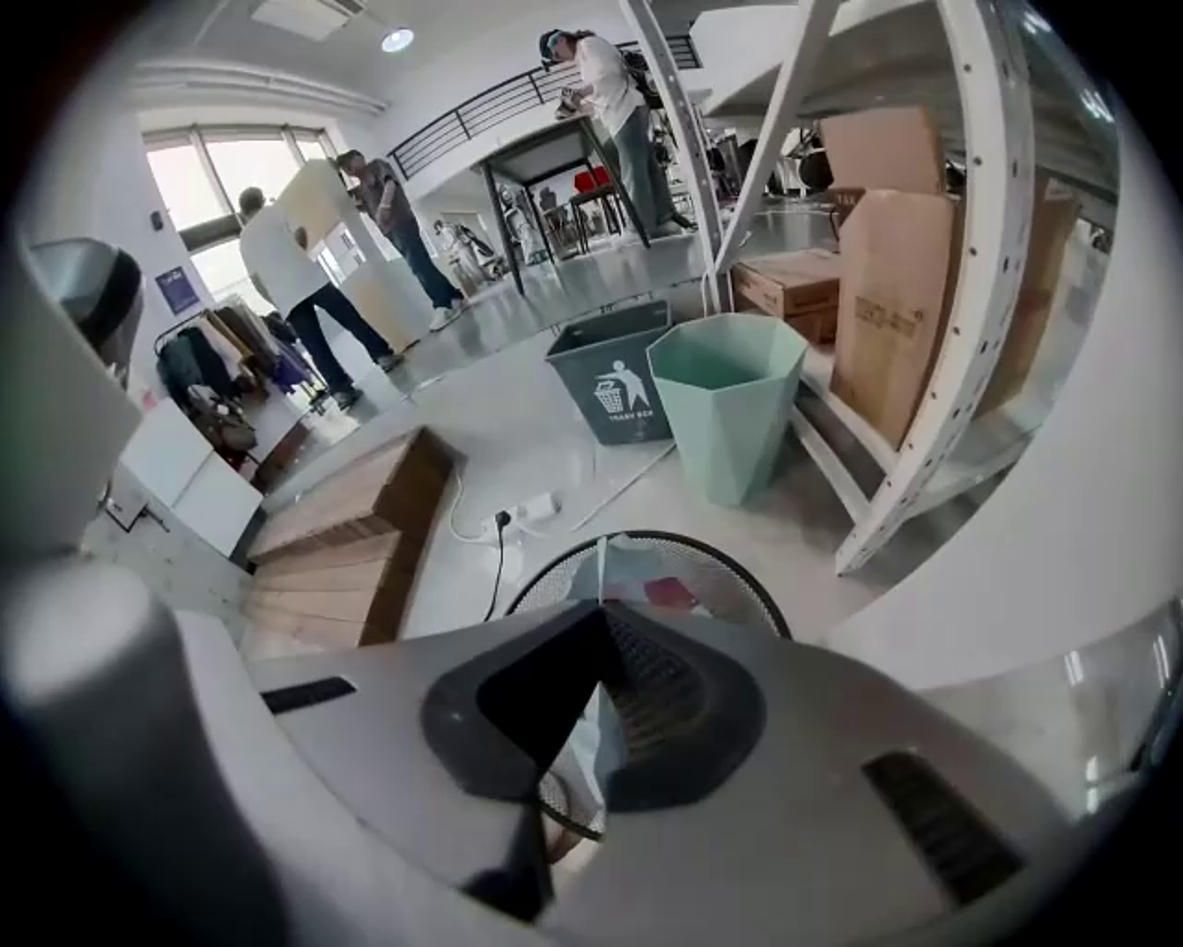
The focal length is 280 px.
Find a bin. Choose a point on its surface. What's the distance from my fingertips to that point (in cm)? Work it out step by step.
Where the fingertips would meet: at (580, 593), depth ≈ 10.7 cm
Bin: at (597, 356), depth ≈ 52.8 cm
Ahead = object depth - fingertip depth = 52.8 - 10.7 = 42.1 cm
Right of the fingertips ≈ 0.7 cm
Down from the fingertips ≈ -26.2 cm
Distance = √(ahead² + right² + down²) = √(42.1² + 0.7² + (-26.2)²) = 49.6 cm
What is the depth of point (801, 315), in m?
0.404
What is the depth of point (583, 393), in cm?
61.2
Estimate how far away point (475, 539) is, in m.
0.693
